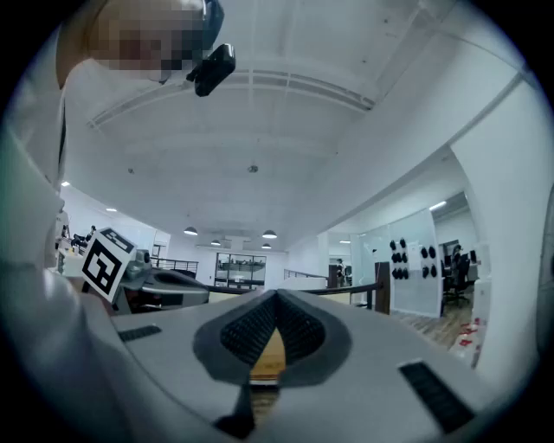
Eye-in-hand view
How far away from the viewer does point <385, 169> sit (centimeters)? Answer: around 131.8 cm
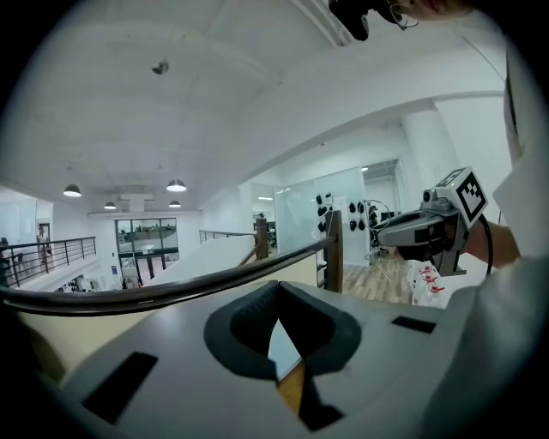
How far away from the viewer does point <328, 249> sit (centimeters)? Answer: around 124.5 cm
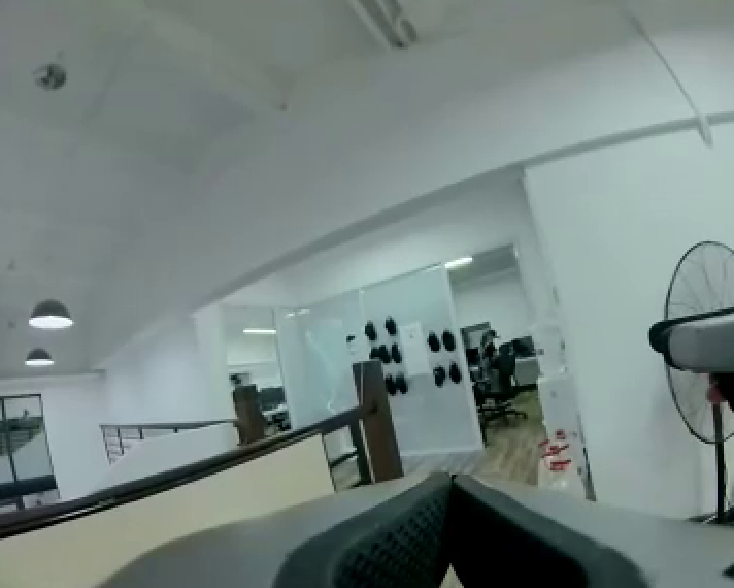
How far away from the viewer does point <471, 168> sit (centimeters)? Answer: around 164.6 cm
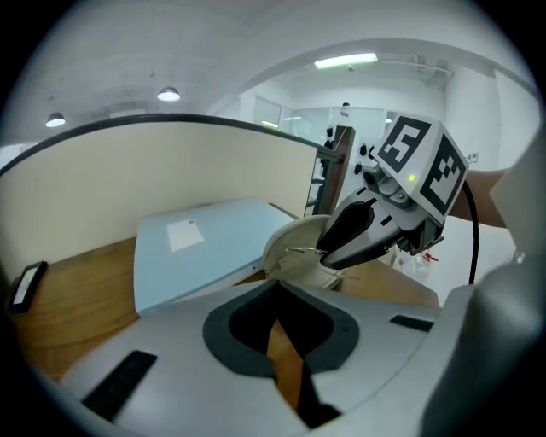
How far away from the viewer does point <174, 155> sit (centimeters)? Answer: around 24.0 cm
